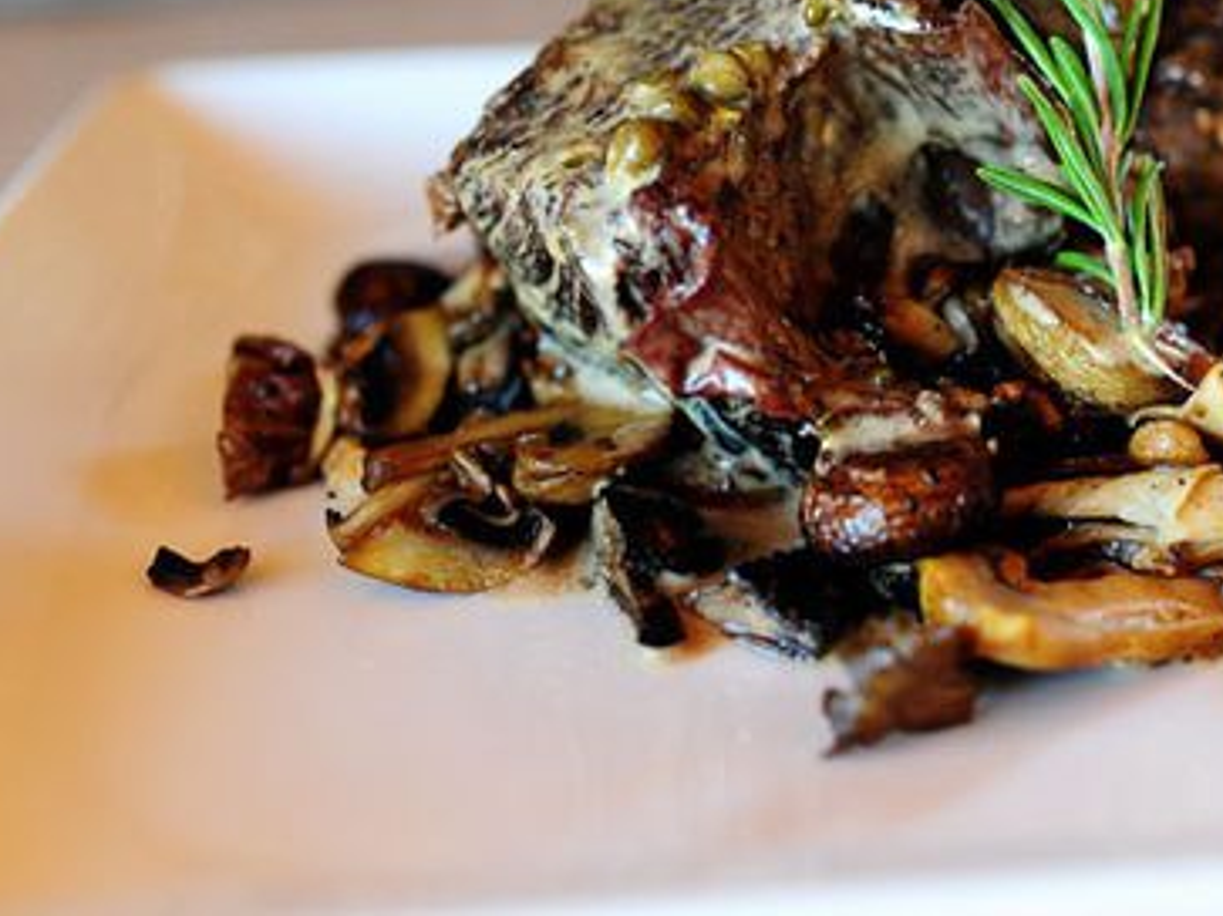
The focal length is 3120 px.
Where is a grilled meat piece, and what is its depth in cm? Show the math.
Pixel: (742, 163)
Edge pixels: (486, 244), (1012, 75)
Apparent size = sqrt((1012 - 486)**2 + (244 - 75)**2) = 552 px
Real size ~ 7.6 cm
Distance = focal length * real size / apparent size = 3120 * 7.6 / 552 = 43.0 cm
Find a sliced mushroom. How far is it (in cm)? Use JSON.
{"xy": [1069, 614], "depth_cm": 38.8}
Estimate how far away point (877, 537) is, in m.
0.396
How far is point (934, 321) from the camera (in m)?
0.437
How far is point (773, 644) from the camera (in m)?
0.395
